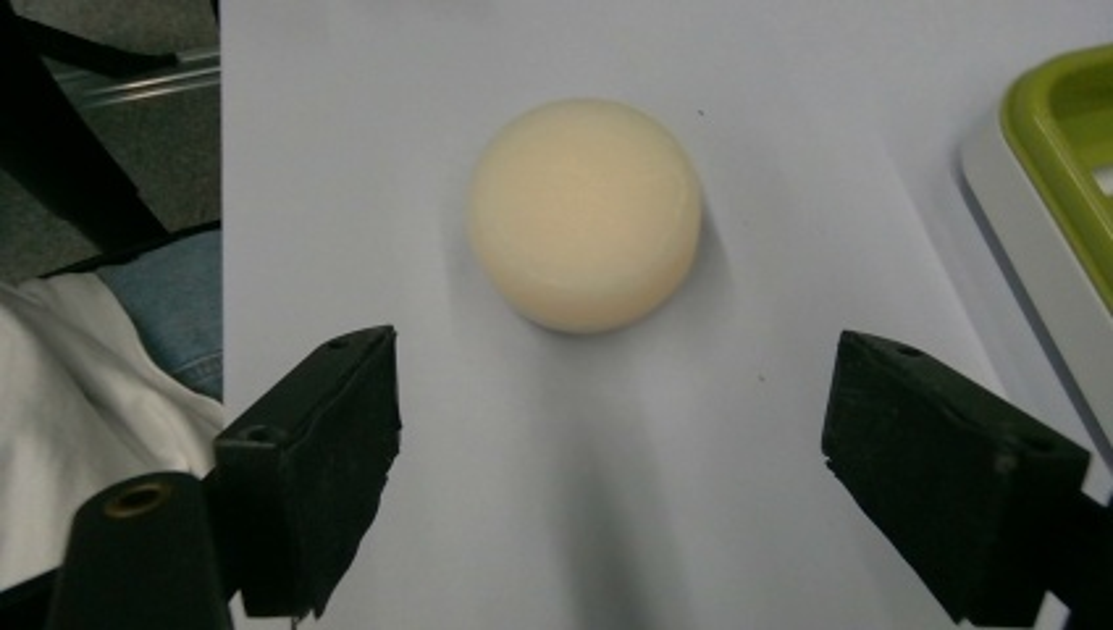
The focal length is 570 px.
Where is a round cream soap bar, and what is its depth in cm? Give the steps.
Location: (584, 211)
Opposite edges: (468, 216), (702, 216)
Size in pixels = 702 - 468 = 234 px
True size ~ 6.2 cm
Distance from the camera = focal length * true size / size in pixels = 570 * 6.2 / 234 = 15.1 cm
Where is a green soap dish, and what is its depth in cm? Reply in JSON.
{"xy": [1059, 198], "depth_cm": 14.8}
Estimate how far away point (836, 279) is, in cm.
17.7
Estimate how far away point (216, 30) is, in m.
1.093
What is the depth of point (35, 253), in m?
0.960
